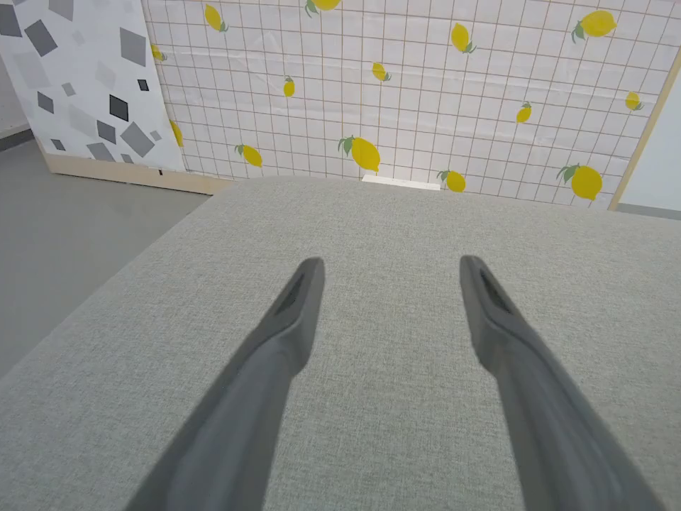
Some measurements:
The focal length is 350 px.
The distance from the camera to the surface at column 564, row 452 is 2.1 inches.
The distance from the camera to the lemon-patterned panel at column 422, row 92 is 32.1 inches.
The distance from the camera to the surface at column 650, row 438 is 7.0 inches.
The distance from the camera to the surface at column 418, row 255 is 12.5 inches.
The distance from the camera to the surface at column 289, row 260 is 12.7 inches.
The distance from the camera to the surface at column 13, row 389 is 9.3 inches.
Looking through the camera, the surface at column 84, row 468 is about 7.6 inches away.
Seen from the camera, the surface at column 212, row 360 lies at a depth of 9.5 inches.
